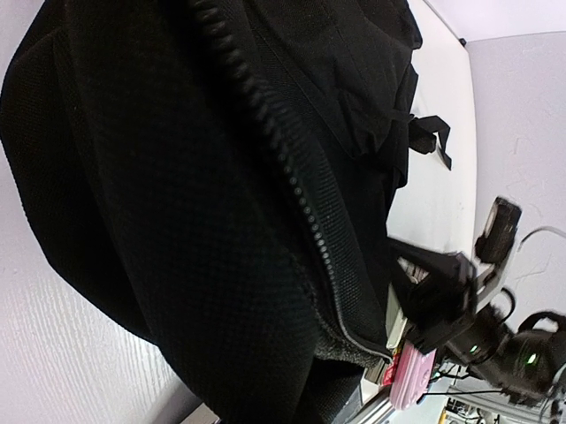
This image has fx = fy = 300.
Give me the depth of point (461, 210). 579mm
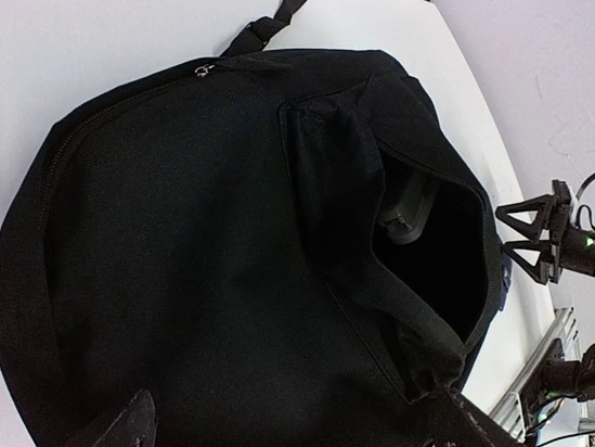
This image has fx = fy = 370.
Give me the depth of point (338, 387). 215mm
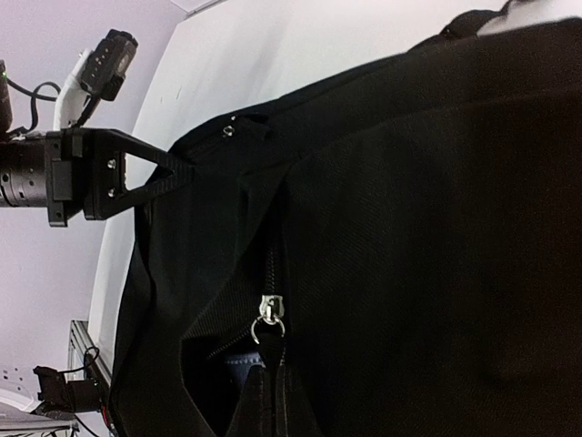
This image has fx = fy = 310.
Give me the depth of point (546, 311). 80mm
